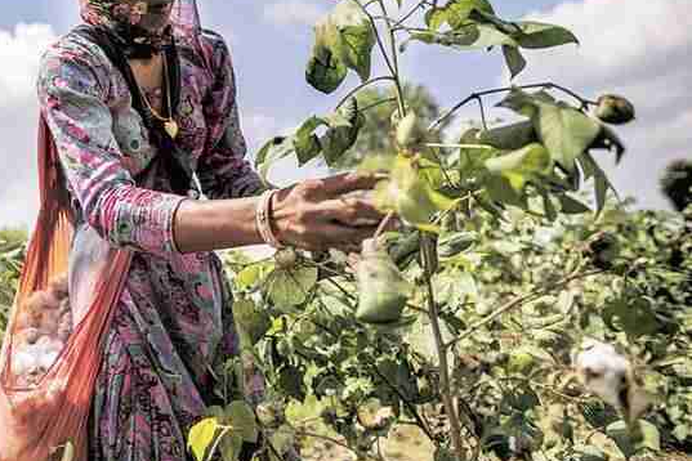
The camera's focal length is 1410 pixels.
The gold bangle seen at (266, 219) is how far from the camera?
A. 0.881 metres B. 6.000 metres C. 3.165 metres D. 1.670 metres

D. 1.670 metres

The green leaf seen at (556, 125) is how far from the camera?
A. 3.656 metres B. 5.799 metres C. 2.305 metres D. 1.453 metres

D. 1.453 metres

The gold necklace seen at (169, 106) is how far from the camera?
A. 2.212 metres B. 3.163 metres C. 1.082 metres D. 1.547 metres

A. 2.212 metres

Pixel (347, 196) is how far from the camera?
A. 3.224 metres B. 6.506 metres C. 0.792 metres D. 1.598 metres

D. 1.598 metres

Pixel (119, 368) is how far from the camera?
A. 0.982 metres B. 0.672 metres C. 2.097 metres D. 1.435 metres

C. 2.097 metres

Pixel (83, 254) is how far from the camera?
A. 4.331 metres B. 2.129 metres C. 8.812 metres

B. 2.129 metres

